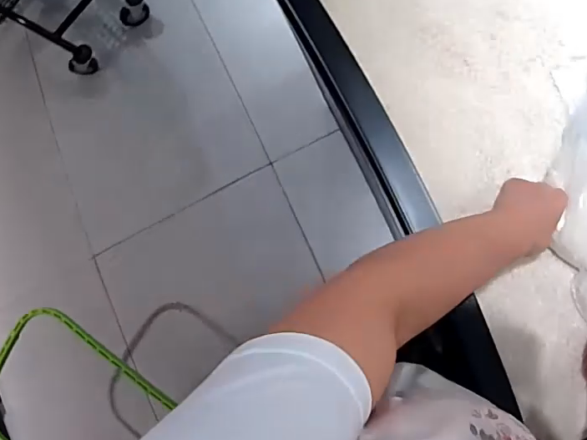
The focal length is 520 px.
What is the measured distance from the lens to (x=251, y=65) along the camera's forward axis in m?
1.378

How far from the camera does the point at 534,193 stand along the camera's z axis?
1.587ft

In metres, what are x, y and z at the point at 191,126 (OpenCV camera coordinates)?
(-0.280, -0.262, 1.396)

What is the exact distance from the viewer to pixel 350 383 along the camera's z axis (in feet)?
0.812

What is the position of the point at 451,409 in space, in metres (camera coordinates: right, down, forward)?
(0.084, 0.097, 0.247)

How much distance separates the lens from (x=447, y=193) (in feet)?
1.916

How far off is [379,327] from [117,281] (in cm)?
122.5

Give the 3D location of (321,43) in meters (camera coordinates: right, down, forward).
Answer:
(0.031, -0.177, 0.498)

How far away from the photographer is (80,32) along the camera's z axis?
149.1cm

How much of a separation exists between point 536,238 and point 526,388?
20.1 cm

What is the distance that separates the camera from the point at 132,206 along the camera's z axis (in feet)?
4.567

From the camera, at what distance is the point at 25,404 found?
4.793 ft

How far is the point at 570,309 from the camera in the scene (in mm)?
539

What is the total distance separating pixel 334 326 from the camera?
29.8 cm
